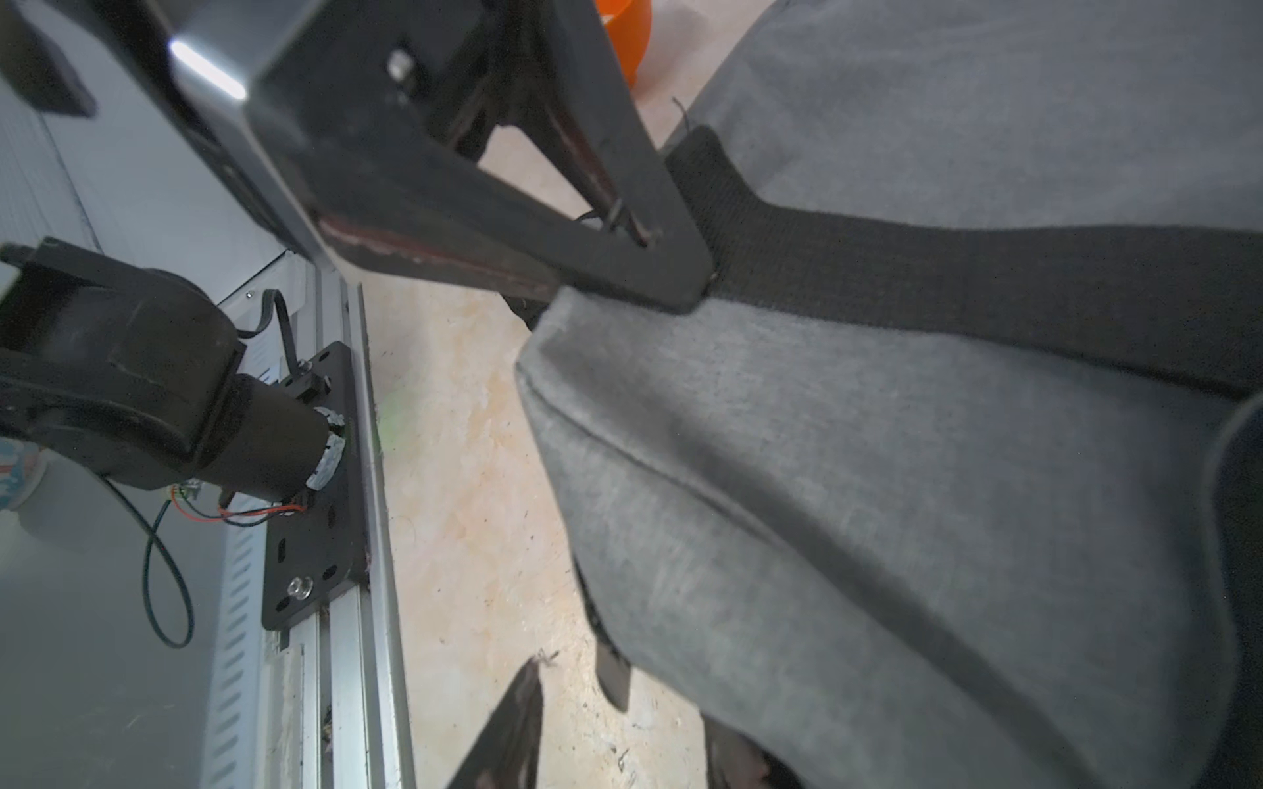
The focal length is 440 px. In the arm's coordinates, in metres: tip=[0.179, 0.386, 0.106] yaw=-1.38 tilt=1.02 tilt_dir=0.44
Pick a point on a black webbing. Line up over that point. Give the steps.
Black webbing: pixel (1142, 300)
Where the gripper would land: (714, 670)
Gap right in the image ~ 0.108 m
Gap up in the image ~ 0.059 m
Image right, in the arm's axes = (cos(yaw), sin(yaw)) = (cos(-1.38), sin(-1.38)) = (0.190, -0.982)
Image up, in the arm's axes = (-sin(yaw), cos(yaw)) = (0.982, 0.190)
Move = gap right * image right + gap up * image up = 0.108 * (0.190, -0.982) + 0.059 * (0.982, 0.190) = (0.078, -0.095) m
Target = tip + move = (0.179, 0.386) + (0.078, -0.095) = (0.257, 0.291) m
Distance to move = sqrt(0.078**2 + (-0.095)**2) = 0.123 m
Lined up before the move (within 0.02 m)? 0.123 >= 0.02, so no
